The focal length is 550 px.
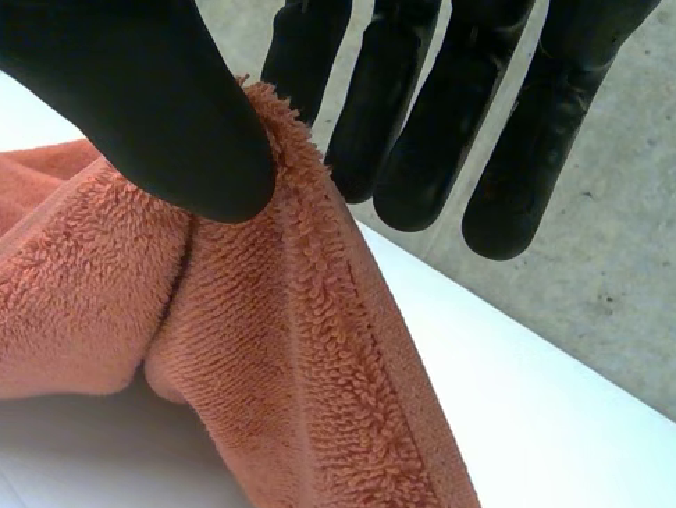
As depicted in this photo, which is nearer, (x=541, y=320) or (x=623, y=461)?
(x=623, y=461)

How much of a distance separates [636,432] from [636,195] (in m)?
0.238

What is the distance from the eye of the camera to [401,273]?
0.651 meters

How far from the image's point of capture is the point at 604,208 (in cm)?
59.2

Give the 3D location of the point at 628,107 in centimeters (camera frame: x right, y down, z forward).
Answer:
(30.1, -15.2, 56.7)

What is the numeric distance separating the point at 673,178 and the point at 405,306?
30.0cm

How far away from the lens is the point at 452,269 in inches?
27.27

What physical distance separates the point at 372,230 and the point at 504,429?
35.0cm

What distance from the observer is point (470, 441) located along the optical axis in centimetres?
42.0

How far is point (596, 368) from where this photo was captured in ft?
2.021

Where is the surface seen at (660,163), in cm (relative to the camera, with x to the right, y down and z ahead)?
(32.8, -9.2, 55.8)

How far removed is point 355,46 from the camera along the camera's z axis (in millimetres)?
722

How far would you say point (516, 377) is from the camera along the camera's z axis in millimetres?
534

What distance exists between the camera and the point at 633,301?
0.588m

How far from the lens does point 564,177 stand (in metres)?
0.609

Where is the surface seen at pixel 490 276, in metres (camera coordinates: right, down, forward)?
(0.184, 0.027, 0.668)

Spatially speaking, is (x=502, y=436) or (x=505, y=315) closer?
(x=502, y=436)

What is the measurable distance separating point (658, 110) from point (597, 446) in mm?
335

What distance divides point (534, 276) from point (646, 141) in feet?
0.604

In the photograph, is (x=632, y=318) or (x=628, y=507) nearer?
(x=628, y=507)

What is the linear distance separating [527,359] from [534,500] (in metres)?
0.200
